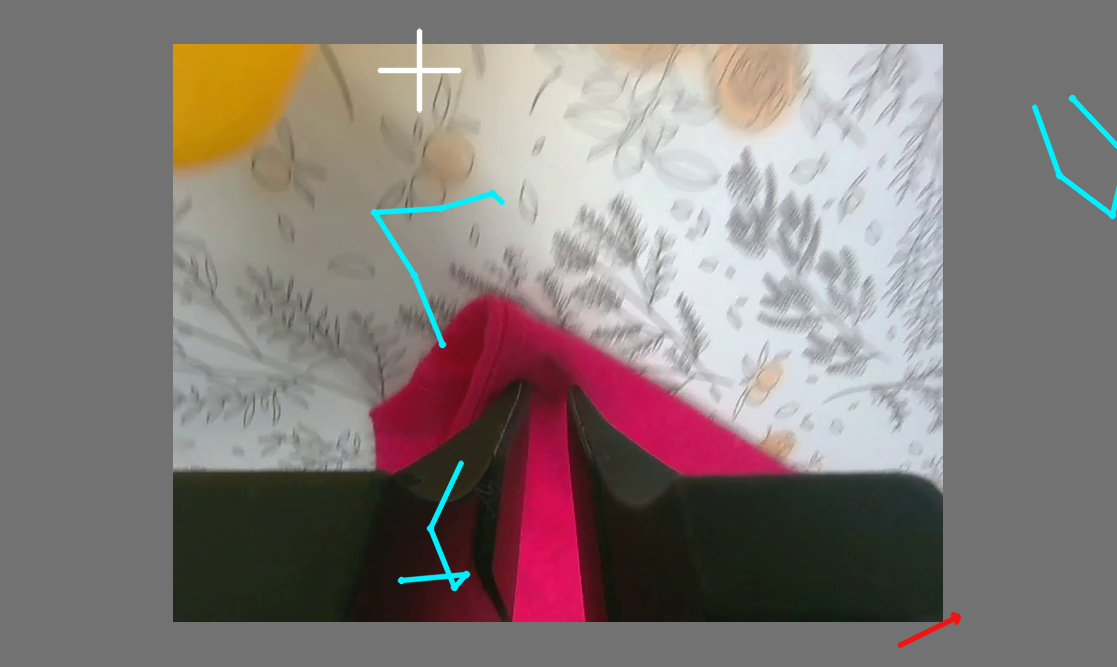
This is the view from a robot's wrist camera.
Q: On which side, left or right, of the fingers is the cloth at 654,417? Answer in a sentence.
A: Horizontally, the cloth at 654,417 is offset from the gripper to the right.
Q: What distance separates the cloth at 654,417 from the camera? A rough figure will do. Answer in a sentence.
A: By my estimate, the cloth at 654,417 is 18 centimeters from the camera.
